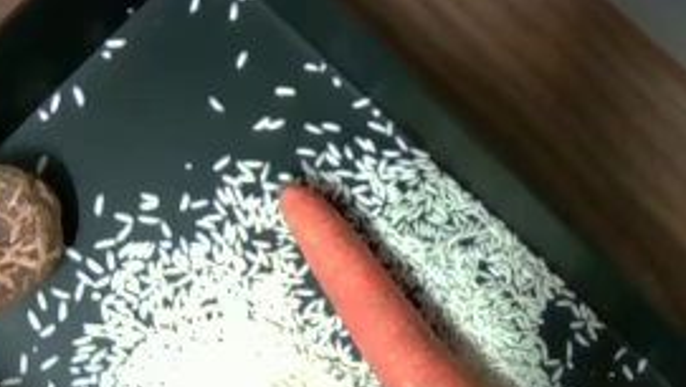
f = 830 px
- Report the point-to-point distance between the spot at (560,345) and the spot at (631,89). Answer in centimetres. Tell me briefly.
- approx 10.4 cm
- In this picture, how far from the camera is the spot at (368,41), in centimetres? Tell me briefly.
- Estimated at 28.2 cm.
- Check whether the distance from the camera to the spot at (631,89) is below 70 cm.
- yep
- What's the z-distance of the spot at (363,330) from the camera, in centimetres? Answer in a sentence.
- It's roughly 28.1 cm from the lens.
